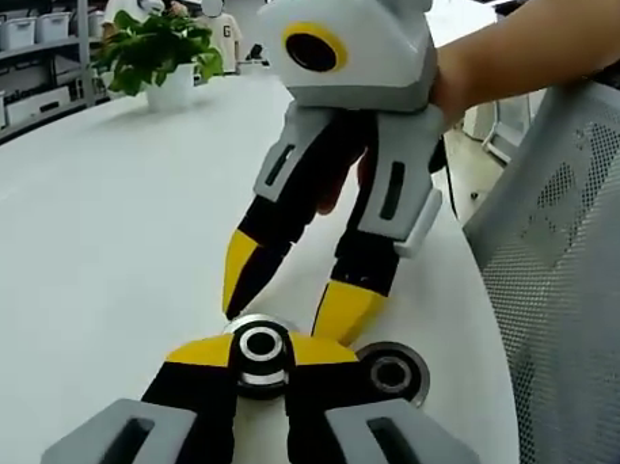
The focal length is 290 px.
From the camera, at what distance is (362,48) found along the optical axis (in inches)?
3.47

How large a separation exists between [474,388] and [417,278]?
3.65 inches

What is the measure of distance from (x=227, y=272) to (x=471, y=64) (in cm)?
21.2

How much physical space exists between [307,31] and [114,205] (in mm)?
262

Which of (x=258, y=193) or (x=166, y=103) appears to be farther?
(x=166, y=103)

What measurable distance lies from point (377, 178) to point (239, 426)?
12.9 centimetres

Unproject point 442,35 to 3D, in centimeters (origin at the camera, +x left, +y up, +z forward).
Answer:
(-277.7, 369.0, 421.6)

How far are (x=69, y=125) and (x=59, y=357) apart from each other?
2.811ft

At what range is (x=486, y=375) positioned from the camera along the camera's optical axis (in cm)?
13.0

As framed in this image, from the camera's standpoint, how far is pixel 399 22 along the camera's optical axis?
0.085m

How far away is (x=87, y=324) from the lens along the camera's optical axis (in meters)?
0.132

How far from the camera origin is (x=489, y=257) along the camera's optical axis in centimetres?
22.3

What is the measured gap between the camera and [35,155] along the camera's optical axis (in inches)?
15.11

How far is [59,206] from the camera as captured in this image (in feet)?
0.770

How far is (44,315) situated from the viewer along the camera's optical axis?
12.5 centimetres

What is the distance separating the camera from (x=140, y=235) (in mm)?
213

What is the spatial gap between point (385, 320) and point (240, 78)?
166.8 cm

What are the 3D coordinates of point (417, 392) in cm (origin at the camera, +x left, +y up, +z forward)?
(-5.0, -7.3, 10.9)

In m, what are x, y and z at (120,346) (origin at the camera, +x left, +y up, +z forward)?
(0.104, -0.068, 0.127)

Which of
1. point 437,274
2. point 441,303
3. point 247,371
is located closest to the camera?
point 247,371

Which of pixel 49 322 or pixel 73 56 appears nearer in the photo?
pixel 49 322

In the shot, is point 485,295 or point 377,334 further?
point 485,295

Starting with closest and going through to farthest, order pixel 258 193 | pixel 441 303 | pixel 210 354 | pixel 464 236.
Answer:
pixel 210 354
pixel 258 193
pixel 441 303
pixel 464 236
